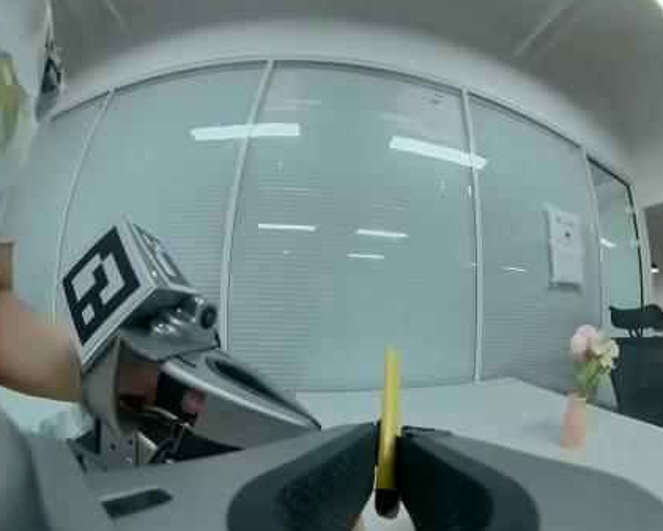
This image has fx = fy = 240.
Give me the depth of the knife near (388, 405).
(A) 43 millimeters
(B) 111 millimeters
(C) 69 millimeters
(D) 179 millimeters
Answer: (B) 111 millimeters
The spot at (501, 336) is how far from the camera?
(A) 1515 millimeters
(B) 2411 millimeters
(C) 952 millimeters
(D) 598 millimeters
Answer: (C) 952 millimeters
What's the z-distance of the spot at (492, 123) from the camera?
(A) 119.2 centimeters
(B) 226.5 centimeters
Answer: (A) 119.2 centimeters
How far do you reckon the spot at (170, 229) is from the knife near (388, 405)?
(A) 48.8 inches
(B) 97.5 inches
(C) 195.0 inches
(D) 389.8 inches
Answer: (A) 48.8 inches
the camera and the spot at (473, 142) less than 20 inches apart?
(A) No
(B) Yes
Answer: (A) No
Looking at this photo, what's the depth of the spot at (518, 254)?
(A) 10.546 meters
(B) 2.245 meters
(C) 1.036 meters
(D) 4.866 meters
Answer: (C) 1.036 meters
